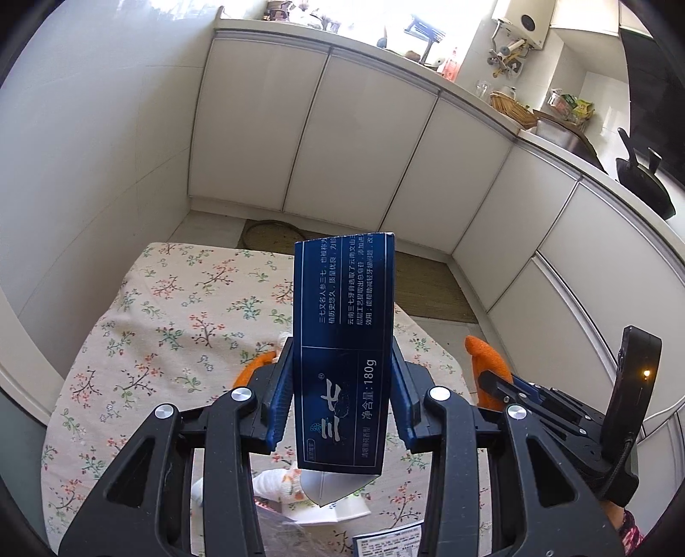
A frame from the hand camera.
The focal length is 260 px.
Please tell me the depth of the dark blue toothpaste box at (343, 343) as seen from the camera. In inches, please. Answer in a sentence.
The distance between the lens and the dark blue toothpaste box at (343, 343) is 4.0 in.

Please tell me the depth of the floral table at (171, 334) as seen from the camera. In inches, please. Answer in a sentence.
The distance between the lens and the floral table at (171, 334) is 11.5 in.

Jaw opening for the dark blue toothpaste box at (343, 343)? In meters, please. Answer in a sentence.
Measured across, the dark blue toothpaste box at (343, 343) comes to 0.039 m.

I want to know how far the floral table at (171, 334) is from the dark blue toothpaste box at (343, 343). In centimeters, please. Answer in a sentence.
The direct distance between the floral table at (171, 334) and the dark blue toothpaste box at (343, 343) works out to 29.9 cm.

